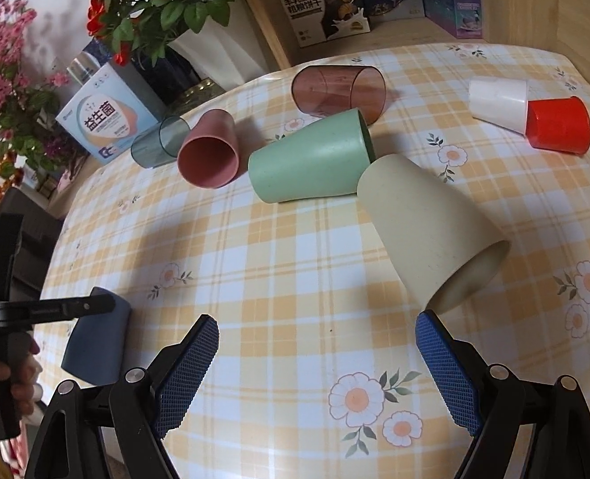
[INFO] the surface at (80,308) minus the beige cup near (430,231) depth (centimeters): 5.4
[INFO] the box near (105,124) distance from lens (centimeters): 52.8
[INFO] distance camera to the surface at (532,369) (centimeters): 11.4
